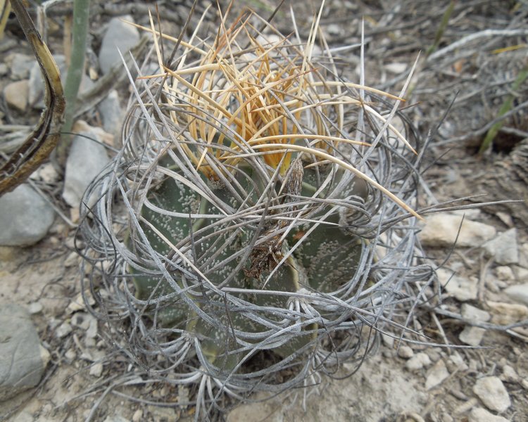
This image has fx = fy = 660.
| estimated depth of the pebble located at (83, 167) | 35.8 centimeters. |
